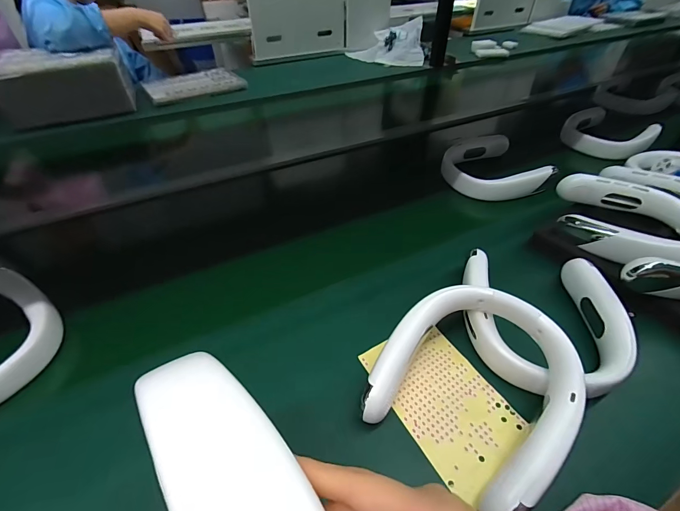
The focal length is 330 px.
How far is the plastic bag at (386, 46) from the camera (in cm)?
144.2
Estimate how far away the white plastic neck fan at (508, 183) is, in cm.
73.6
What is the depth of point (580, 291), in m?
0.401
